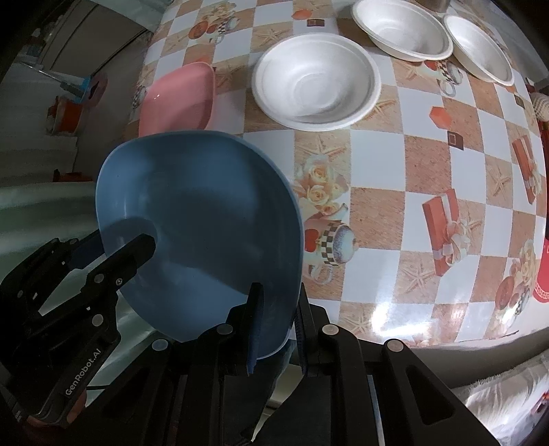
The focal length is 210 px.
**For this image, determine the depth of the spot at pixel (231, 148). A rough figure will do.**
It's 4 inches away.

**Between the spot at pixel (151, 210) and the spot at pixel (242, 63), how much farther out is the latter? A rough figure will do.**
I'd say 3 inches.

**Which is nearest the camera out of the spot at pixel (290, 120) and the spot at pixel (210, 221)?**
Looks like the spot at pixel (210, 221).

**Depth estimate for the spot at pixel (336, 335), please. A rough figure will do.**
Depth: 3 inches.

**What's the camera depth reading for the spot at pixel (306, 201)? A rough figure will do.**
About 9 inches from the camera.

**how far apart the spot at pixel (242, 63) and the spot at pixel (210, 221)
A rough figure will do.**
approx 10 inches

**How far is the spot at pixel (151, 210) to the spot at pixel (306, 201)? A rough figure will do.**
Straight line: 6 inches.

